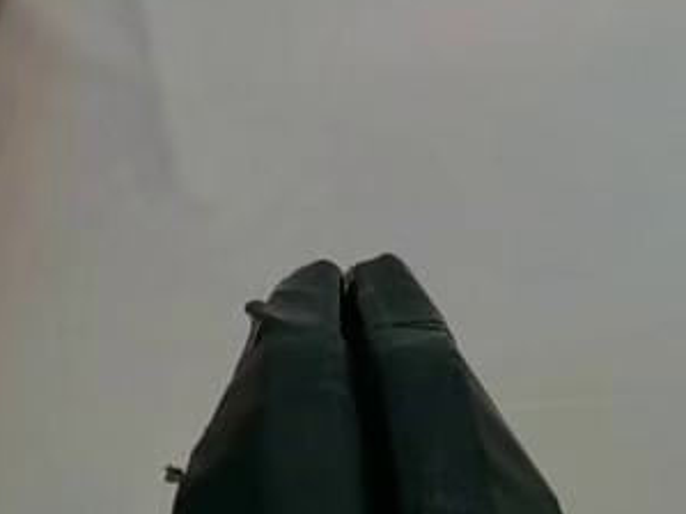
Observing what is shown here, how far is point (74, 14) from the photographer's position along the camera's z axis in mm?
413

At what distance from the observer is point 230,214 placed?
0.30 meters

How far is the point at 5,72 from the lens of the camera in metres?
0.39

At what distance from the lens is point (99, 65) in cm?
38.0

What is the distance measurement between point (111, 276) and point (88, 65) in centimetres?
13.0

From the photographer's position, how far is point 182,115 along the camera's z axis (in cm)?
34.6

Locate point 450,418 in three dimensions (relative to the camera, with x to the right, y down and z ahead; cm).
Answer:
(0.8, 1.3, 7.7)

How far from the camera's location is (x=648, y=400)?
0.763ft

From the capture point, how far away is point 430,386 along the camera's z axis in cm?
7.9

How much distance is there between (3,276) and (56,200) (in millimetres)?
37

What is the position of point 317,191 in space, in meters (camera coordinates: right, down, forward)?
(-0.009, -0.022, 0.304)

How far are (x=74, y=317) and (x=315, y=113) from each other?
11.4 cm

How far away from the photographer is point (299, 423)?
0.07 m

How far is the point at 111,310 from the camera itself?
0.920 ft

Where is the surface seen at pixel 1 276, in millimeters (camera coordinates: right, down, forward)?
(-113, 7, 298)

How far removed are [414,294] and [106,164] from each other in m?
0.26
